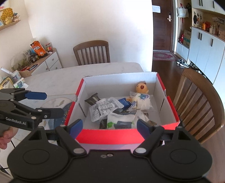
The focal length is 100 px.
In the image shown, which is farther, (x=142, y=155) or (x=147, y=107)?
(x=147, y=107)

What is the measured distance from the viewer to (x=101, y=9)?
33.81 inches

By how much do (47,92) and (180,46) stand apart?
9.686 feet

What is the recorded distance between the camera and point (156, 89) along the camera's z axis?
366 mm

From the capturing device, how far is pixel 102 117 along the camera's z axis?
1.045ft

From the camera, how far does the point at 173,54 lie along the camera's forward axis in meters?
2.39

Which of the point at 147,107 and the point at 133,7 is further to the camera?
the point at 133,7

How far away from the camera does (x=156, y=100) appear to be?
1.209ft

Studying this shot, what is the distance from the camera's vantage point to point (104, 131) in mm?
216

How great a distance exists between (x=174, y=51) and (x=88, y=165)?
3237 millimetres

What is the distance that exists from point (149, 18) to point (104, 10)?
0.51 metres

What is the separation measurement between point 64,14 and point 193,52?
243.0 centimetres

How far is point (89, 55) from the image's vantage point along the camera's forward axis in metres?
1.26

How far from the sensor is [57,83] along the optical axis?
585mm

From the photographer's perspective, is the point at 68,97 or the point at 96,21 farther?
the point at 96,21

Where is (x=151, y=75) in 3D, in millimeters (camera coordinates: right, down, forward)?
(146, -73, 350)

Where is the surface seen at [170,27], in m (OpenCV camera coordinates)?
(1.655, -1.900, 2.054)
